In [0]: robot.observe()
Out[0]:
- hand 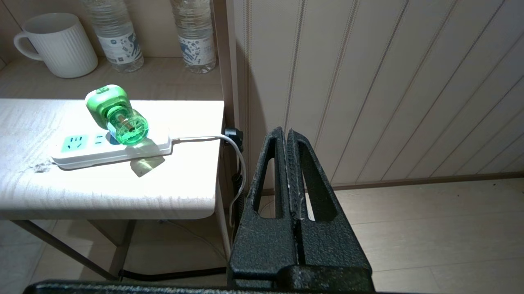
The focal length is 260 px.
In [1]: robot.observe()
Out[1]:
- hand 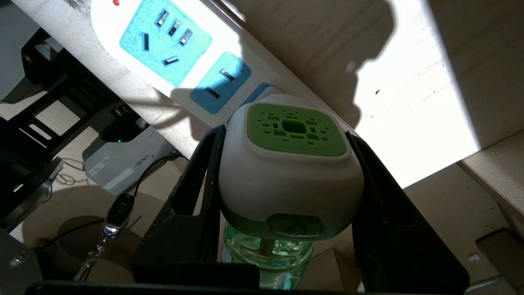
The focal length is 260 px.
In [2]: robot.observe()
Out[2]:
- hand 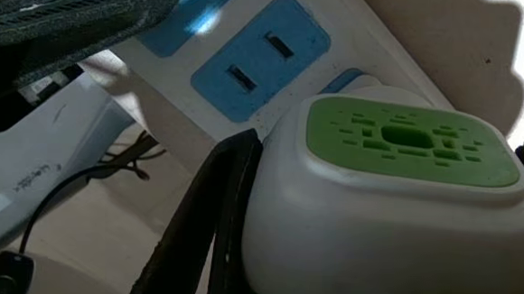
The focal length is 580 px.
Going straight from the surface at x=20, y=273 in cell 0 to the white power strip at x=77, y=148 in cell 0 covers 103.1 cm.
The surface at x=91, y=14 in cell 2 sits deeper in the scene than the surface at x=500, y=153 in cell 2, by 3.9 cm.
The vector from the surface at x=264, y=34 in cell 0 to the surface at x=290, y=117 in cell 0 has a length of 29.9 cm.
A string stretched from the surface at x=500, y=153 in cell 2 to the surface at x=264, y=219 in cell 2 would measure 4.1 cm.
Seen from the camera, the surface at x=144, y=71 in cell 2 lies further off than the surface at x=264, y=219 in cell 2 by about 8.7 cm.
